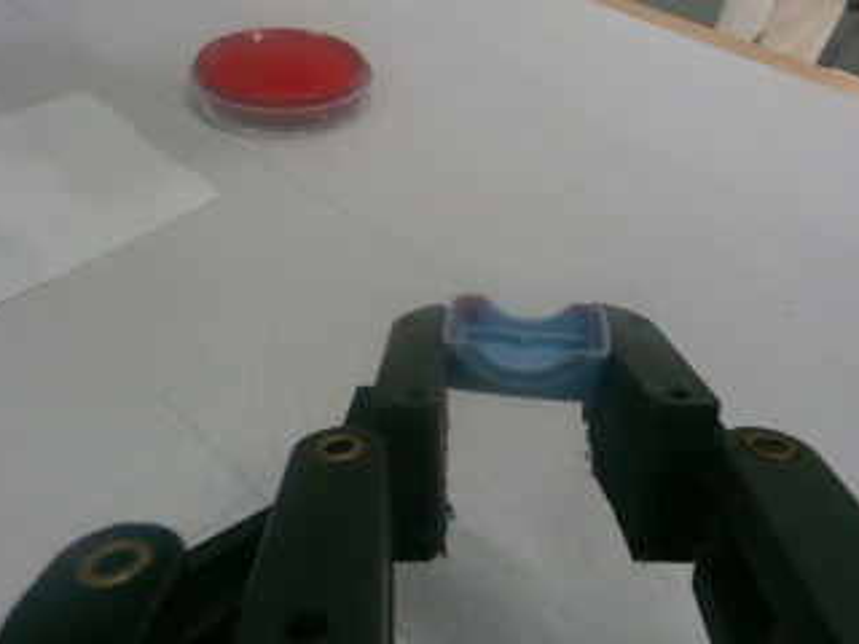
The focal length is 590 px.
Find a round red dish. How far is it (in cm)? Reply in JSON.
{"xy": [280, 76], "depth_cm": 25.9}
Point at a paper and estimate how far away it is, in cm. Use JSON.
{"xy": [30, 191], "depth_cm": 20.7}
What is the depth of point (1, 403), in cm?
15.0
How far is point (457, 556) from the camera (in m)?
0.14
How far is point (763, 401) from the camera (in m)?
0.18
